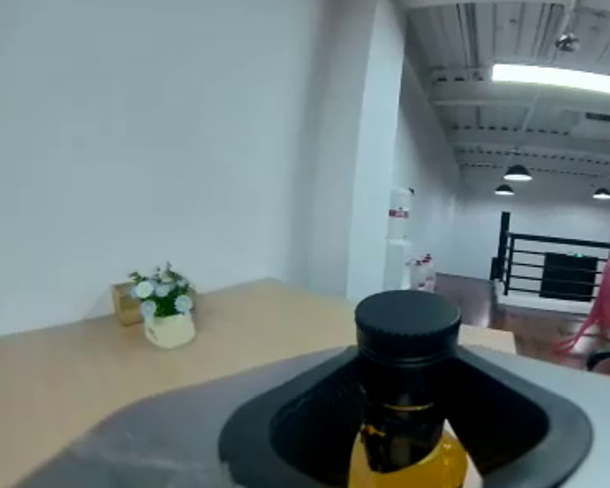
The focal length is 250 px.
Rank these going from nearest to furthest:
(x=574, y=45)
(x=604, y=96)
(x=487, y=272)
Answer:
1. (x=574, y=45)
2. (x=604, y=96)
3. (x=487, y=272)

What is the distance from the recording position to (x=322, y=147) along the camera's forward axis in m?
1.287

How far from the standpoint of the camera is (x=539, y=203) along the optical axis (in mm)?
3326

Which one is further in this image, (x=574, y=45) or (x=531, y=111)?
(x=531, y=111)

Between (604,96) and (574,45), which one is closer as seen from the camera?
(574,45)

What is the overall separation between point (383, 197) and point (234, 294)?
3.287 feet

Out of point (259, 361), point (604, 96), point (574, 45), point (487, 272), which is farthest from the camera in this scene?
point (487, 272)

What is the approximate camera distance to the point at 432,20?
61.14 inches

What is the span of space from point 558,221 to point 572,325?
2.847m

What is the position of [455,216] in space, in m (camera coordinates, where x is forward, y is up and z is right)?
(4.212, 0.504, 2.903)

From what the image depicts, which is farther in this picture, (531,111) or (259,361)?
(531,111)

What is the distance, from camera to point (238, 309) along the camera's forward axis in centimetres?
81.2

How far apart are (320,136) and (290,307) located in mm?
911

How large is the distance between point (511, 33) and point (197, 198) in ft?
9.182

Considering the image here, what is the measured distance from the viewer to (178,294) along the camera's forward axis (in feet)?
1.838

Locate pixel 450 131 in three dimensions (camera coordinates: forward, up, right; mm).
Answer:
(3750, 2125, 2595)

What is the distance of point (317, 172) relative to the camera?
1315 millimetres

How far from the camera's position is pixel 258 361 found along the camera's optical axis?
547 mm

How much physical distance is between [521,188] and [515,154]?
731 millimetres

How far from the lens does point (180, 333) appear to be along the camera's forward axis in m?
0.581

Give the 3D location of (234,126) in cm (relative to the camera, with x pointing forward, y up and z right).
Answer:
(91.8, 43.3, -28.4)

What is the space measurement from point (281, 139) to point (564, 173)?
5399 mm

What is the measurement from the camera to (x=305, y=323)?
2.385 ft
